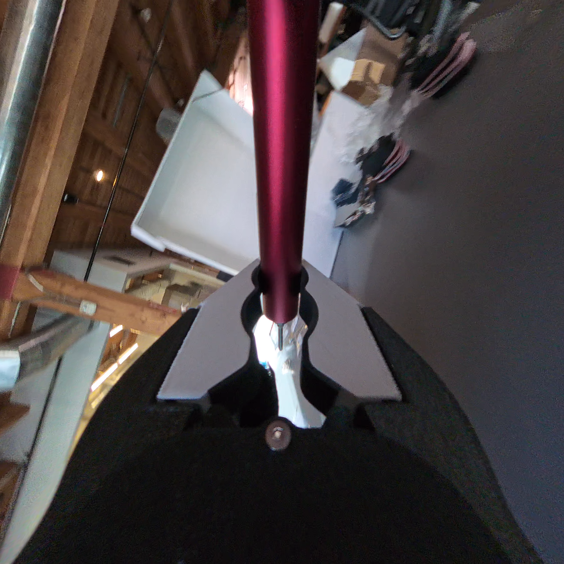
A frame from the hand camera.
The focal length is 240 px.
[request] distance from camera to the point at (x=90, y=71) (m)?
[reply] 2.273 m
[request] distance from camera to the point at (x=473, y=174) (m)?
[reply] 0.180 m
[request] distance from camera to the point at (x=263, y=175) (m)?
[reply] 0.085 m
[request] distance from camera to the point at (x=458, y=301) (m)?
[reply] 0.159 m
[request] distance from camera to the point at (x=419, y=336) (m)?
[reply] 0.178 m
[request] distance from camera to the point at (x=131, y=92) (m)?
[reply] 3.898 m
